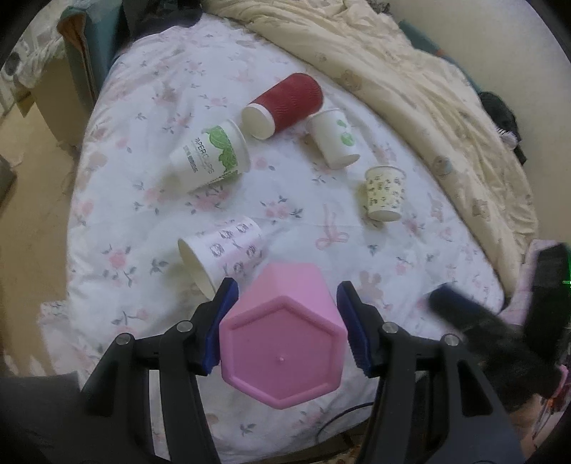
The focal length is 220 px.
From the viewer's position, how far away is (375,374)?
6.4cm

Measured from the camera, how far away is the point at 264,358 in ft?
0.243

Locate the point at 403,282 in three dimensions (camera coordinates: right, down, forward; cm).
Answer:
(18.1, 8.4, 30.2)

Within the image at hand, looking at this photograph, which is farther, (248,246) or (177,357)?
(248,246)

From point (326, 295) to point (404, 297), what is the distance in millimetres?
262

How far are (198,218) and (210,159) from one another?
0.070 metres

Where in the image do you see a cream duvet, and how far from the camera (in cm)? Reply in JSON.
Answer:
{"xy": [428, 100], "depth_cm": 49.0}

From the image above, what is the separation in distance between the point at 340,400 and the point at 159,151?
0.399 m

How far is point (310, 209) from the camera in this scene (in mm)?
301

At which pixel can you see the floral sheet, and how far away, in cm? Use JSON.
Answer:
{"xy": [143, 200], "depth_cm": 22.6}

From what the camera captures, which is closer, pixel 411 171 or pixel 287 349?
pixel 287 349

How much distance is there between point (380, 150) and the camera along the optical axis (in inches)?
15.24

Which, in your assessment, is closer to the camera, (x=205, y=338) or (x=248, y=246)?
(x=205, y=338)

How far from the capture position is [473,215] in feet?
1.255

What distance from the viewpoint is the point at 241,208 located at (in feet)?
0.876

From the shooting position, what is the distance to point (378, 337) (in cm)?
7.3

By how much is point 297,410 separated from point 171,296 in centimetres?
18.8

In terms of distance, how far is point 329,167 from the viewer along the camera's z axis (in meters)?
0.336

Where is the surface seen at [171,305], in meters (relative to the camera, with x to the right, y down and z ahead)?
(-0.121, 0.080, 0.197)

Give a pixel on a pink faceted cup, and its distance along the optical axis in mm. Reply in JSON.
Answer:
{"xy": [282, 343], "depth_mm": 76}
